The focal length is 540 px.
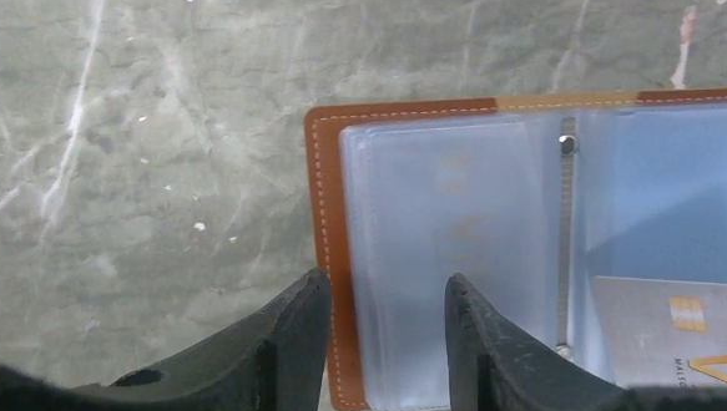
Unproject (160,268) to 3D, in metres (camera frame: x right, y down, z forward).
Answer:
(-0.066, 0.021, 0.182)

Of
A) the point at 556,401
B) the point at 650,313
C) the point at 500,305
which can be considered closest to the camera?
the point at 556,401

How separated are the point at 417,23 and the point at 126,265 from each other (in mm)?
121

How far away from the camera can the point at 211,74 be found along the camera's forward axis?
16.5 centimetres

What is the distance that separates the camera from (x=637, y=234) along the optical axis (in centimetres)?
16.1

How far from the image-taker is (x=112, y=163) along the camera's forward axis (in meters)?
0.173

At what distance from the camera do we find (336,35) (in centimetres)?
16.1

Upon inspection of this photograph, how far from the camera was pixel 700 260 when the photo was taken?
0.533 feet

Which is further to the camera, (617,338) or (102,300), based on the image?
(102,300)

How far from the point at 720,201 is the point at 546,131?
0.059 meters

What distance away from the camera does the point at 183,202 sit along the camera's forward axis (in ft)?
0.576

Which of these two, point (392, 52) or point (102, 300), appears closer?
point (392, 52)

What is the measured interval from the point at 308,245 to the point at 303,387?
0.069 m

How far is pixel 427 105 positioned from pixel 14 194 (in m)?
0.132

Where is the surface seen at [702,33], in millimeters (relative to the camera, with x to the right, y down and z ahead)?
(103, -53, 156)

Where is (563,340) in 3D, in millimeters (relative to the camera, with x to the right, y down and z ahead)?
(66, 45, 171)

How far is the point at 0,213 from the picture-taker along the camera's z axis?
17.9cm

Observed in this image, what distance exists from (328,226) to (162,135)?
0.189ft

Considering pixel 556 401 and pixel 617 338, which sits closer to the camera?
pixel 556 401

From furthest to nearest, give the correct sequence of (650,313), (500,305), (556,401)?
(500,305)
(650,313)
(556,401)

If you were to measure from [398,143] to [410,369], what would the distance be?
0.074m

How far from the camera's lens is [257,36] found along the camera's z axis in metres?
0.162

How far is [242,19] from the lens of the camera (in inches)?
6.32
